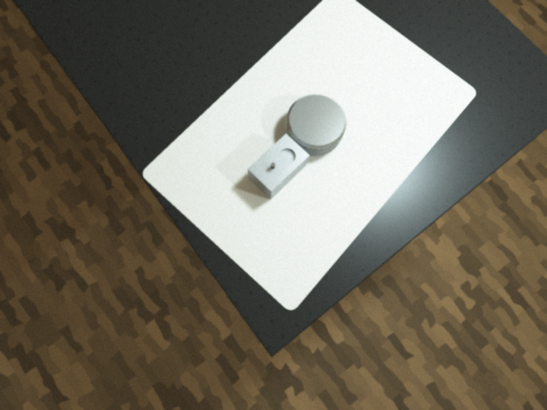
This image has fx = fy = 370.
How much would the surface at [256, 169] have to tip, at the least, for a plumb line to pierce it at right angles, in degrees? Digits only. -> 1
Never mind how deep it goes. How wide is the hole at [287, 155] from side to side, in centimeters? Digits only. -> 2.2
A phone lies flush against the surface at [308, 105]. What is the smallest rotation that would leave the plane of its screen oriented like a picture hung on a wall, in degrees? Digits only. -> 90
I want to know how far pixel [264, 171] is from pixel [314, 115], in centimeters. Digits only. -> 11.0
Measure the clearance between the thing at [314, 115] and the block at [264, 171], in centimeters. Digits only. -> 0.5
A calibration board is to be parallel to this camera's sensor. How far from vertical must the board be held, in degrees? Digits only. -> 76
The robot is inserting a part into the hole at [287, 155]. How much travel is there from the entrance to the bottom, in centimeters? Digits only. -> 0.5
